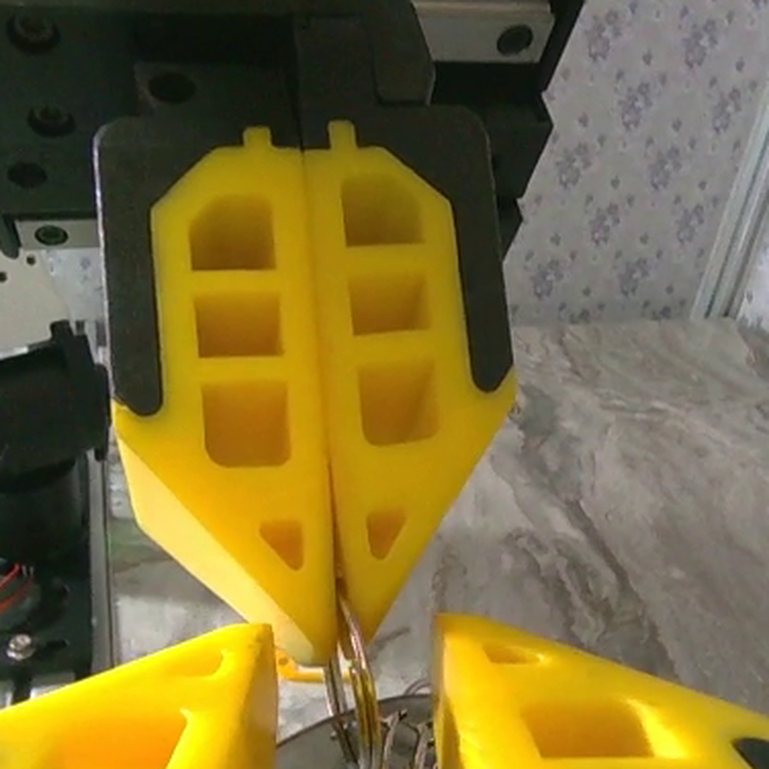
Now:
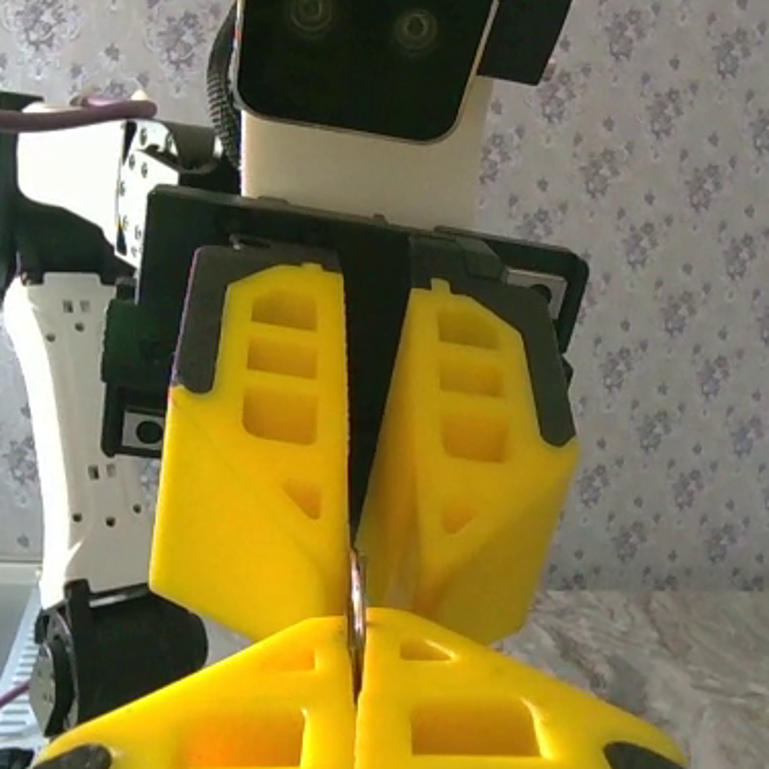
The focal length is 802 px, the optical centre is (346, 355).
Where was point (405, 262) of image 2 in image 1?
moved
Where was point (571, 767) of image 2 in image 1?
on the gripper
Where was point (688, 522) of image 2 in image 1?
[603, 257]
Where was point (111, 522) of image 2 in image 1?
[2, 277]
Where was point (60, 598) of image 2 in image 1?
out of view
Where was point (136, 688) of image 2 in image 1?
[43, 437]
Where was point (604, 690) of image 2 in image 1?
[517, 415]
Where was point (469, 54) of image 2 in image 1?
moved
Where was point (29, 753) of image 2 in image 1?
out of view
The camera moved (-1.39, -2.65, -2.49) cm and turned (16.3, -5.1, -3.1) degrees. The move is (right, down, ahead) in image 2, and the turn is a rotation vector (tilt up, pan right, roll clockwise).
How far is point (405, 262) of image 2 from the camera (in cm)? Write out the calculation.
In image 1: it moved, so can't triangulate
Depth by eye ≈ 15.8 cm
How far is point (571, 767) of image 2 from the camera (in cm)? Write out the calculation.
In image 1: it moves with the camera, so can't triangulate
Depth by eye ≈ 6.0 cm
